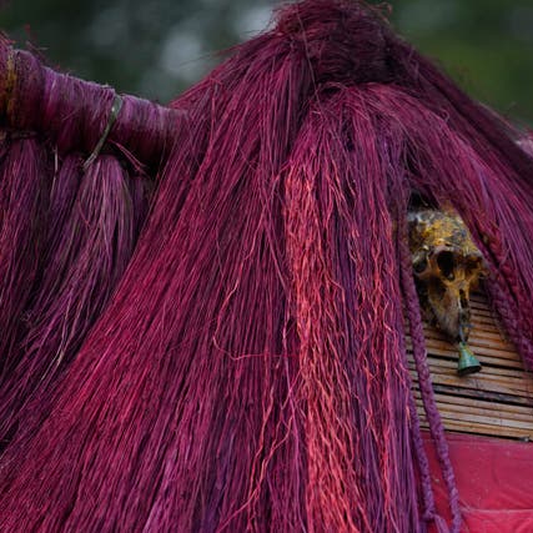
estimated 3D distance, the point at column 212, row 331 to the animal skull at pixel column 444, row 268 - 0.27 m.
the animal skull at pixel column 444, row 268 distance to camera - 2.19 m.
sensor-to-point at column 376, row 60 distance - 2.35 m.
measured depth of the point at column 45, row 422 - 2.12 m.
estimated depth of the point at column 212, row 331 - 2.10 m.
